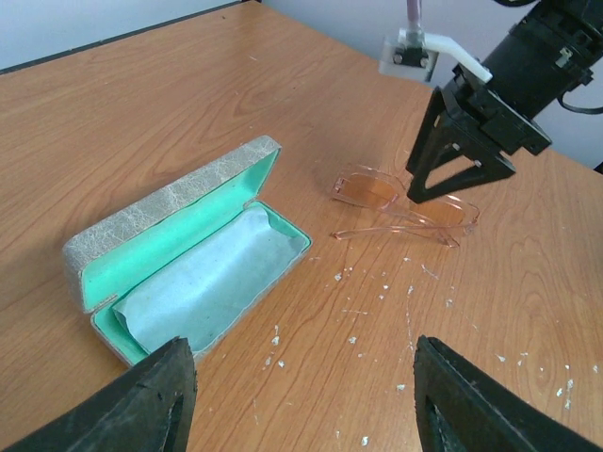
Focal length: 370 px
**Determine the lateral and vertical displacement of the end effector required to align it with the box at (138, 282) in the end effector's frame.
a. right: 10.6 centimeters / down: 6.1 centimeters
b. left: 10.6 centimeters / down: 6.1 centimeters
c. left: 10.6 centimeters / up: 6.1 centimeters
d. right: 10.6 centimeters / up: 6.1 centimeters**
b. left: 10.6 centimeters / down: 6.1 centimeters

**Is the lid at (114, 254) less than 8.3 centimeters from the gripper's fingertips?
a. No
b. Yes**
a. No

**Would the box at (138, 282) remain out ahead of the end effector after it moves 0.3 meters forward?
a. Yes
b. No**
b. No

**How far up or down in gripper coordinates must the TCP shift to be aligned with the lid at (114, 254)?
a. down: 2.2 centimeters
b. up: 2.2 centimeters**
a. down: 2.2 centimeters

